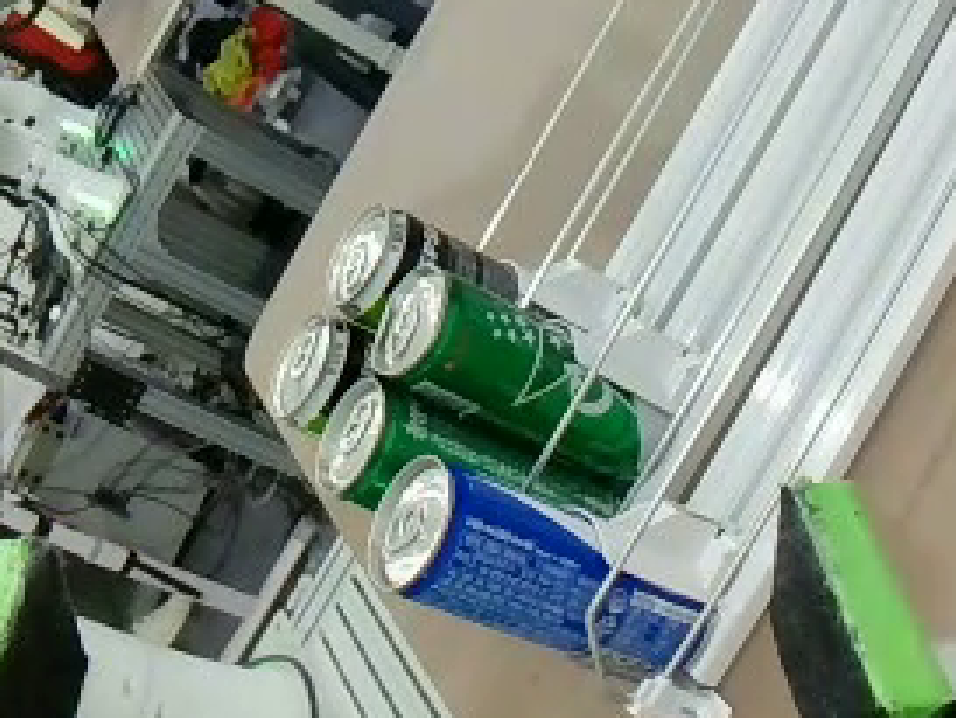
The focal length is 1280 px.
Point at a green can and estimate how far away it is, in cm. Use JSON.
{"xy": [456, 341], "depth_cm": 50.1}
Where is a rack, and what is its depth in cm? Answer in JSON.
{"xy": [751, 295], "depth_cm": 56.6}
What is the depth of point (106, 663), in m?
0.909
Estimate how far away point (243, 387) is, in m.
2.967
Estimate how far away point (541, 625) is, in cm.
44.9
